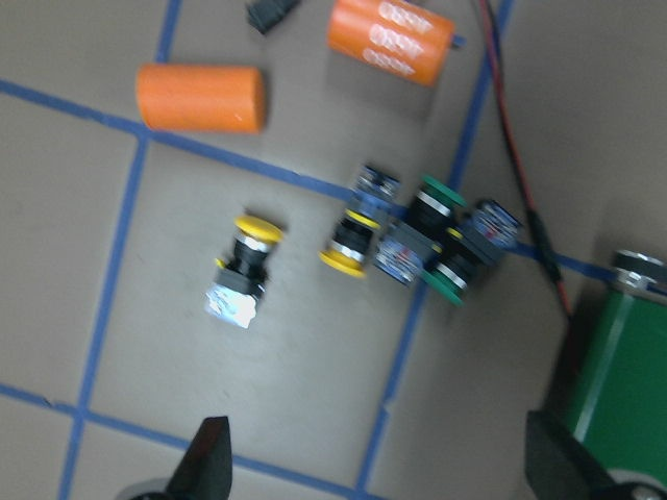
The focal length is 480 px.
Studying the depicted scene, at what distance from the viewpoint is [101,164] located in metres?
0.380

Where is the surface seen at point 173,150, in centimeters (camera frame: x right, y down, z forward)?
(-12.7, -7.9, 37.8)

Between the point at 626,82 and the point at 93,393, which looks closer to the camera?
the point at 626,82

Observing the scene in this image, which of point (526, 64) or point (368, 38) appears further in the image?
point (526, 64)

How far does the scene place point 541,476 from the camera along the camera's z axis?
134mm

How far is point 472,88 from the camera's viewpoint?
0.371 metres

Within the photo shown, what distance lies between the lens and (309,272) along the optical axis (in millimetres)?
391

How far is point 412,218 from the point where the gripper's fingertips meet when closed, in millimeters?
222

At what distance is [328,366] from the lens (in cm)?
40.0

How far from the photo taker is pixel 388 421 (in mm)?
405

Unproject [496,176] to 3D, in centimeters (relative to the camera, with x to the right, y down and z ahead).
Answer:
(12.6, -5.9, 38.0)

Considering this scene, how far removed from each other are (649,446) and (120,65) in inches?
18.59

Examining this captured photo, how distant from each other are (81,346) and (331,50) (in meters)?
0.312

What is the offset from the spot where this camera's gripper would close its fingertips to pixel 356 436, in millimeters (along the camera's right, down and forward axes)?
(5, 99, 247)

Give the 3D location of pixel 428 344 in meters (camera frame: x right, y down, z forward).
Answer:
(0.076, 0.076, 0.397)

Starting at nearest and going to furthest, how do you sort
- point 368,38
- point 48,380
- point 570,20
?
point 368,38 < point 570,20 < point 48,380

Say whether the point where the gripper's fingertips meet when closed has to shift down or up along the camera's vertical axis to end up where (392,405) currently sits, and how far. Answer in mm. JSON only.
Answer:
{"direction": "down", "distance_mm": 71}

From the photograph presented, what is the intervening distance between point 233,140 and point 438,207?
16.6cm

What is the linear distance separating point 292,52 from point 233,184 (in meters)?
0.111

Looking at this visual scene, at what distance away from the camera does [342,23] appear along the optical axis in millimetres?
326

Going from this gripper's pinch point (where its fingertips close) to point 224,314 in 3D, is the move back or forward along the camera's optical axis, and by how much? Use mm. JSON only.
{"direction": "forward", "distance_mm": 207}

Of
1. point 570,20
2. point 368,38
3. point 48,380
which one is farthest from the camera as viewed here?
point 48,380

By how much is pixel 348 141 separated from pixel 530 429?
0.278m

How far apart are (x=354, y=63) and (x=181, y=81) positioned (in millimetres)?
129

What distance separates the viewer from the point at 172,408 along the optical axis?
1.328ft

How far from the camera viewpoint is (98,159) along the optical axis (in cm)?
37.9
